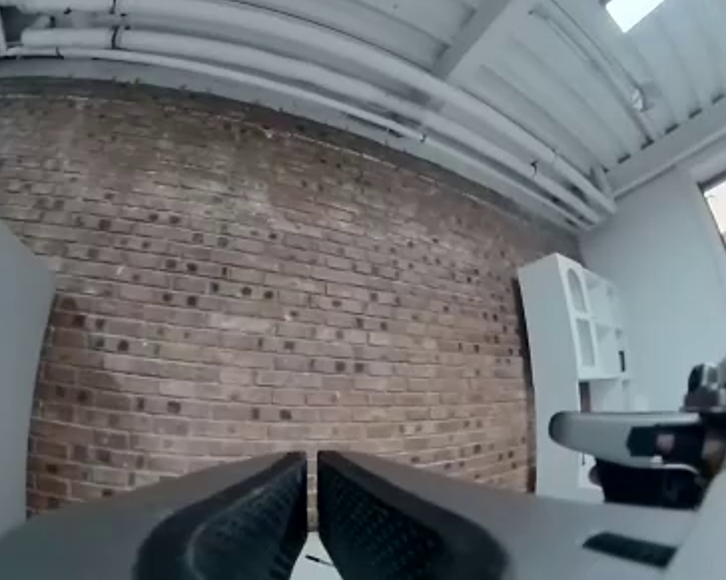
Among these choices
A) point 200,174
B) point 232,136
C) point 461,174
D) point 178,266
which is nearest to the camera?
point 178,266

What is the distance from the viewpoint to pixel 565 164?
1789 millimetres

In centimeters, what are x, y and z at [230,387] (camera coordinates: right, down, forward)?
(-41.8, 31.7, 87.1)

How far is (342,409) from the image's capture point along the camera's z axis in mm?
1034

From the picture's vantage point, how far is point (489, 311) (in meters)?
1.596

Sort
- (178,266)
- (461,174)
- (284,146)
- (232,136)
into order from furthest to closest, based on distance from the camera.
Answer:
(461,174) → (284,146) → (232,136) → (178,266)

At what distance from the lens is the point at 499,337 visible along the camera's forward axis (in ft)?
5.163

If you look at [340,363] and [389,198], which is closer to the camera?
[340,363]

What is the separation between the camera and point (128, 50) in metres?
0.841

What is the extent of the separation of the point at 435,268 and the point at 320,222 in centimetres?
61.7

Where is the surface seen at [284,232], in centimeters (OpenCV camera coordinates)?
(-30.7, -23.3, 115.0)

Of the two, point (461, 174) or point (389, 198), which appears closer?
point (389, 198)

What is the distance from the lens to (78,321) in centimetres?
68.4

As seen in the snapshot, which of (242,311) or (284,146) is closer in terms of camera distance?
(242,311)

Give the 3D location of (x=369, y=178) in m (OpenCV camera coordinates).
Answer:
(0.045, -0.565, 1.487)

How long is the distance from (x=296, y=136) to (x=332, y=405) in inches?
48.51

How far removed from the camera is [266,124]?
1297mm

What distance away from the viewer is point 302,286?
111.2 centimetres

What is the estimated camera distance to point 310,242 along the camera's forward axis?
1192 millimetres

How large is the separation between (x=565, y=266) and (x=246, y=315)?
1655 millimetres

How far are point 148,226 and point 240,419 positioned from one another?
75.5 cm

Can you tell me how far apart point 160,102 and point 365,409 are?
5.311ft

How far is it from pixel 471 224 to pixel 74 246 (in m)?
1.935
